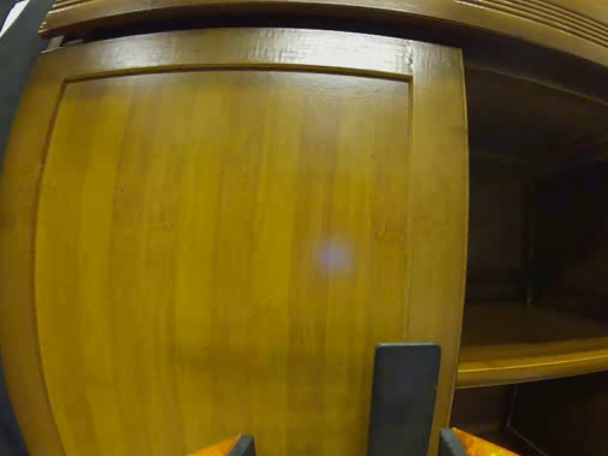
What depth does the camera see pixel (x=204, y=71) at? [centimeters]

Around 18.9 centimeters

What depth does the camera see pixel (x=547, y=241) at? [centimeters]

Around 49.9 centimeters

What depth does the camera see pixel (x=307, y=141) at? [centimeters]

Around 19.0 centimeters

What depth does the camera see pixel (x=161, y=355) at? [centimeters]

Around 18.4 centimeters

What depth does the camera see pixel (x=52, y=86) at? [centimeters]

Around 18.6 centimeters

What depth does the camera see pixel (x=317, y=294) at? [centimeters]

Around 18.8 centimeters

